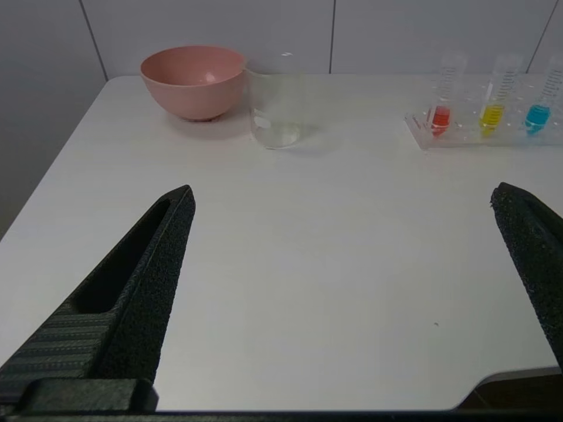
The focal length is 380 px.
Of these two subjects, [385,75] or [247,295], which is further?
[385,75]

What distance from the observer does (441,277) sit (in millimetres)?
359

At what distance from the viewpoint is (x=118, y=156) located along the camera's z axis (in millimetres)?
506

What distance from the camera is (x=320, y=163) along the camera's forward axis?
1.607 ft

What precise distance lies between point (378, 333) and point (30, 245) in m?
0.355

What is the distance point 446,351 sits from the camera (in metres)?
0.307

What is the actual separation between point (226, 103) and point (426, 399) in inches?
17.32

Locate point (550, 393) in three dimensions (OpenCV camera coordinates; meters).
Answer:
(0.216, 0.147, 0.284)

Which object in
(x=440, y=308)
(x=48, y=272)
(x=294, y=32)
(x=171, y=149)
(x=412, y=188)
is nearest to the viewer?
(x=440, y=308)

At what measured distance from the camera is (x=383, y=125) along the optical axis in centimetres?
54.8

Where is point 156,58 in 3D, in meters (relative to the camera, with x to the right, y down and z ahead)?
(-0.179, -0.220, 0.560)

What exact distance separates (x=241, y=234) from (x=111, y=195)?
0.167 metres

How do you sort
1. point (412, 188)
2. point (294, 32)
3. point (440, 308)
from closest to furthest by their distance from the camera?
point (440, 308) < point (412, 188) < point (294, 32)

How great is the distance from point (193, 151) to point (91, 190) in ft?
0.426

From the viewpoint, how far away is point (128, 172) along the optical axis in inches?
19.07

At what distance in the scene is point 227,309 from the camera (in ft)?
1.131

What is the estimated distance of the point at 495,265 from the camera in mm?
367

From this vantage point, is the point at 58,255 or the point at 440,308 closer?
the point at 440,308

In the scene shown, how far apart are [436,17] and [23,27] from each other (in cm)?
68.6

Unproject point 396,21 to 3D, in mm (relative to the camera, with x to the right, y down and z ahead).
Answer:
(201, -330, 638)

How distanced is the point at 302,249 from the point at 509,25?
0.596 meters

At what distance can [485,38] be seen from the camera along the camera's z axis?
2.159 ft
